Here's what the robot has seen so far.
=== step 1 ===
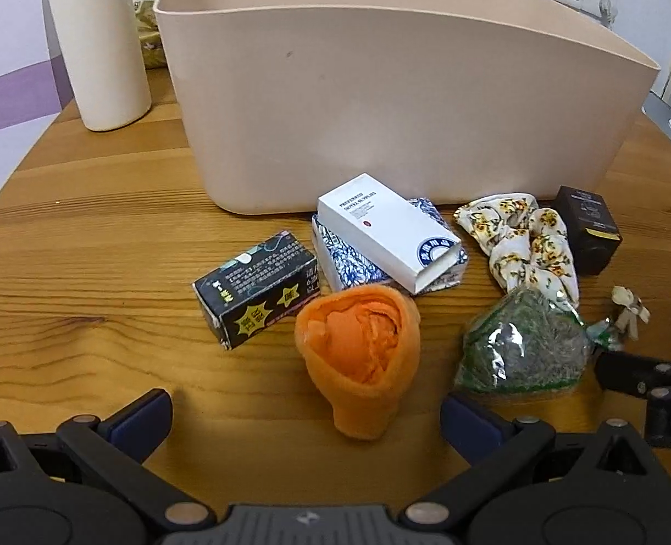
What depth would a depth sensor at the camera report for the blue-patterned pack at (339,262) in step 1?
Approximately 6.9 in
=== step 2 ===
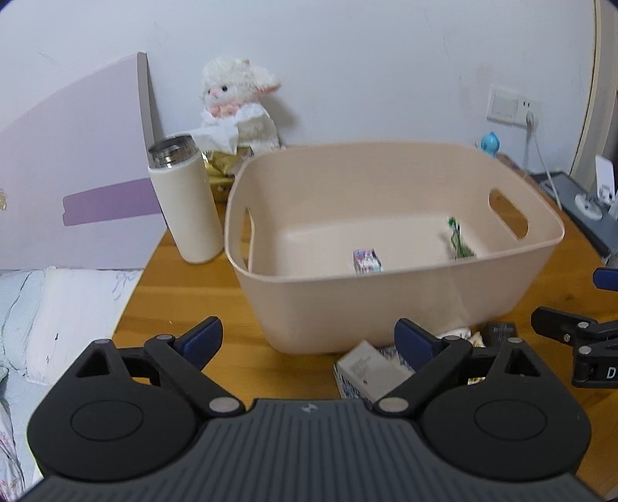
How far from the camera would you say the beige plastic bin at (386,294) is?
Approximately 7.0 in
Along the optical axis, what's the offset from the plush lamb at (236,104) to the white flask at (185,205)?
Approximately -6.6 in
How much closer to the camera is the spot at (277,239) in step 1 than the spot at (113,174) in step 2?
14.5 in
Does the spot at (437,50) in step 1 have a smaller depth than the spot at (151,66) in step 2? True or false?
True
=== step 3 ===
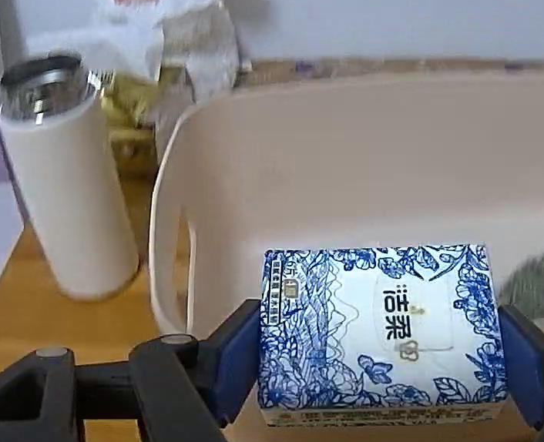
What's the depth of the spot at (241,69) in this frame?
Approximately 25.5 in
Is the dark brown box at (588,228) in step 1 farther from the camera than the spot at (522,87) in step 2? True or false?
False
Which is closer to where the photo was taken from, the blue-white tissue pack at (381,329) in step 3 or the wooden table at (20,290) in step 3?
The blue-white tissue pack
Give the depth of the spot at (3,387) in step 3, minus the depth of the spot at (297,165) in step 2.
-9.3 in
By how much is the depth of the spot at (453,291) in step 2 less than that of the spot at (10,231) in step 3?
19.6 in
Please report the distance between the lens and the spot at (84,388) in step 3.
Approximately 3.9 in
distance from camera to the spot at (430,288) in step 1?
Approximately 7.6 in
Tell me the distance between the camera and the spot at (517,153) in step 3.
Approximately 15.0 in
